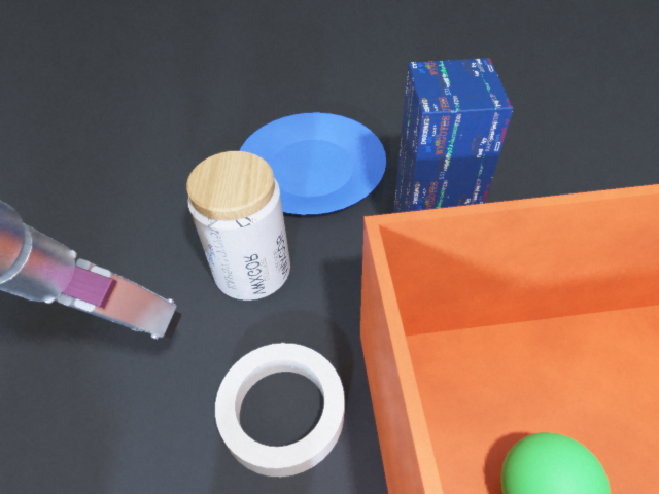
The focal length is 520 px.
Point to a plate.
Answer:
(319, 161)

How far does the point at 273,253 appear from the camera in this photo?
484mm

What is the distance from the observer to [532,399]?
0.449 m

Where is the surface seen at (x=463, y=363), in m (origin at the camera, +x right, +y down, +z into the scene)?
(0.123, 0.107, 0.472)

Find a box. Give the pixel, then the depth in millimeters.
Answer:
(450, 134), 411 millimeters

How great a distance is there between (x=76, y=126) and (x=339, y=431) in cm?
56.0

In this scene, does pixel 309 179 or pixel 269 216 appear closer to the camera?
pixel 269 216

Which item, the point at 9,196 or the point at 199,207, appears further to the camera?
the point at 9,196

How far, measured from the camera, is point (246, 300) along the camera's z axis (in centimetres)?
51.9

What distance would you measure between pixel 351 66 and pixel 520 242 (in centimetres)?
49.0

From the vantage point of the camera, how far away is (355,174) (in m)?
0.629

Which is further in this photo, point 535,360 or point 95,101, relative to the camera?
point 95,101

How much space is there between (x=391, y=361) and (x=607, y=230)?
0.213 metres

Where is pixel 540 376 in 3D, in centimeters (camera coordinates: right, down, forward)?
(18.9, 11.6, 46.3)

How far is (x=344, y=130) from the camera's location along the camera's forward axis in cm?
67.3

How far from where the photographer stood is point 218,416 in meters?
0.427

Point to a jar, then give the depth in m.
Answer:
(240, 223), 0.435 m

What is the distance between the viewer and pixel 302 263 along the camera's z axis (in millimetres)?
553

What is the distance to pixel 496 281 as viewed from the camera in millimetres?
436

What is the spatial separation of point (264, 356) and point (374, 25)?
632 millimetres
